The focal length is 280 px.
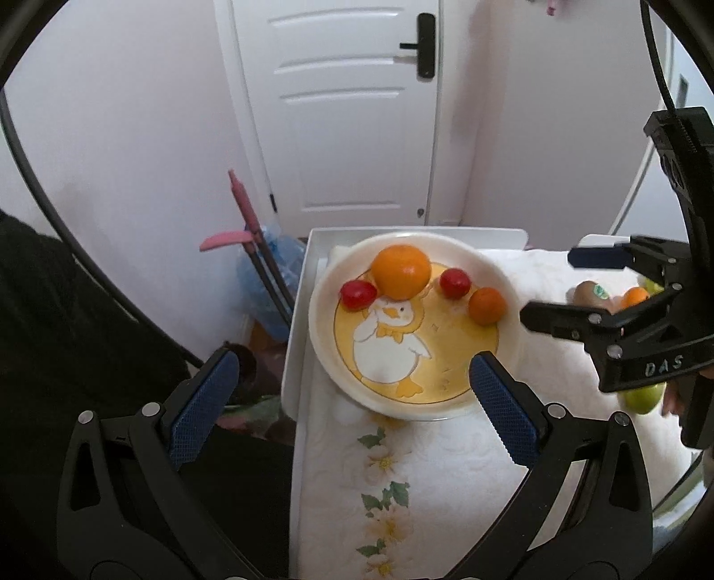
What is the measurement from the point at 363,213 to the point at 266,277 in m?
0.87

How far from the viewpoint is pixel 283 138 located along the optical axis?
101.3cm

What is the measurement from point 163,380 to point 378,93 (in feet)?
3.52

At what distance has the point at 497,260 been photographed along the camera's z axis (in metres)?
0.30

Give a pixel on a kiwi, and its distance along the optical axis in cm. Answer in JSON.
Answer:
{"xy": [591, 292], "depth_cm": 22.7}

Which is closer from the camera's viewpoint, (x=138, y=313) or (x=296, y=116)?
(x=138, y=313)

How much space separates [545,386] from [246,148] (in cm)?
122.1

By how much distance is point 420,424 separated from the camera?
0.20 meters

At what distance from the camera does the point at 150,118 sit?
0.46 meters

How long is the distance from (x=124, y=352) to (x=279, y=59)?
101.2 centimetres

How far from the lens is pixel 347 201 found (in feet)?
4.15

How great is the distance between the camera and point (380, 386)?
0.21 meters

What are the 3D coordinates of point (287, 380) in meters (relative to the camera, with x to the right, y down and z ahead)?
(-0.052, 0.082, 0.195)

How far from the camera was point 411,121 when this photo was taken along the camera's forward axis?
952mm

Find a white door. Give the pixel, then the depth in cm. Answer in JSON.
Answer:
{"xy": [347, 112], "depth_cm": 93.4}

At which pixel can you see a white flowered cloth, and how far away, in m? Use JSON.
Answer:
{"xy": [402, 491], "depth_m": 0.160}

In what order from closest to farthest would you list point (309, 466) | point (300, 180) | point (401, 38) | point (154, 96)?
point (309, 466) < point (154, 96) < point (401, 38) < point (300, 180)

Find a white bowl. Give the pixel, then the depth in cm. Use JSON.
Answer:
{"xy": [508, 284], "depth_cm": 24.4}

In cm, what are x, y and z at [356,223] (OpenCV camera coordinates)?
(0.4, -24.9, 136.5)

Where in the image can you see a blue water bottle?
(255,287)

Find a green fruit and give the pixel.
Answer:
(643, 397)

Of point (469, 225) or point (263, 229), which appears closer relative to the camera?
point (263, 229)

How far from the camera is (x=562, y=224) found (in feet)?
1.74
